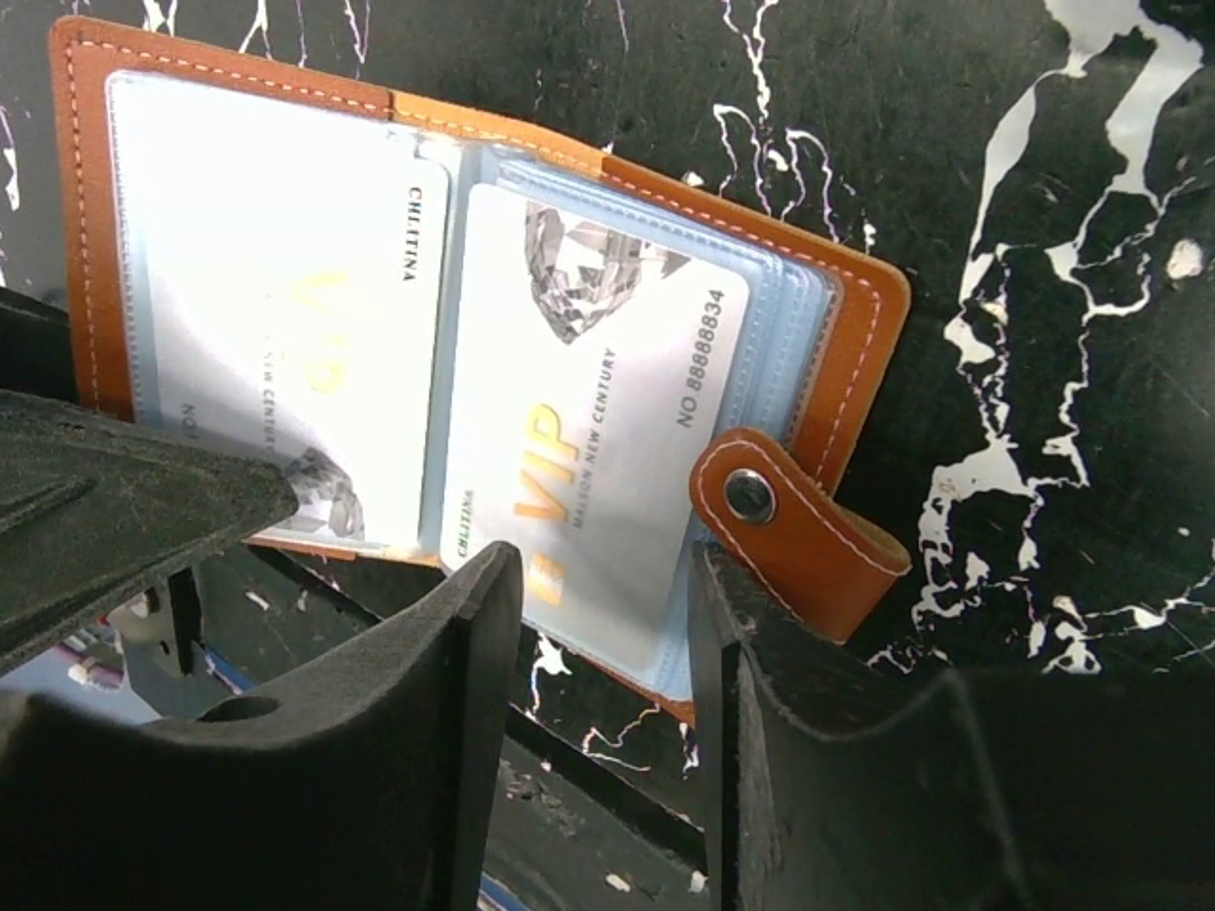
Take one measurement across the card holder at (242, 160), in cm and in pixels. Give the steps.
Actual size ≈ 15.3 cm
Opposite edges: (64, 202), (859, 516)
Apparent size = √((859 - 64)² + (516 - 202)²) = 855 px
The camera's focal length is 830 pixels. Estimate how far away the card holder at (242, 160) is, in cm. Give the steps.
Distance = focal length · actual size / apparent size = 830 · 15.3 / 855 = 14.9 cm
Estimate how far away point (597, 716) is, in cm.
19.5
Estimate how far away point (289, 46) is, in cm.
17.7
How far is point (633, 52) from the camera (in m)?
0.135
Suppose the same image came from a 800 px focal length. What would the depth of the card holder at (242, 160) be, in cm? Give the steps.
Distance = focal length · actual size / apparent size = 800 · 15.3 / 855 = 14.3 cm
